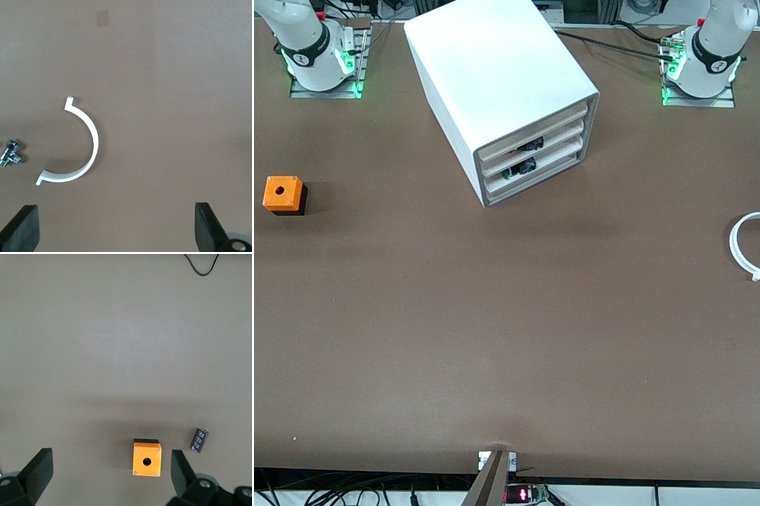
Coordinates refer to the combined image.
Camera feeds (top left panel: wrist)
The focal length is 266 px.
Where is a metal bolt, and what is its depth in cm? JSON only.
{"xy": [9, 153], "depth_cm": 54.3}
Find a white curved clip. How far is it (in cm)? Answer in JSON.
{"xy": [94, 148], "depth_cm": 54.1}
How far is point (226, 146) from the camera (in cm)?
56.1
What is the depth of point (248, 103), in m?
0.548
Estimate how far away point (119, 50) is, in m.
0.525
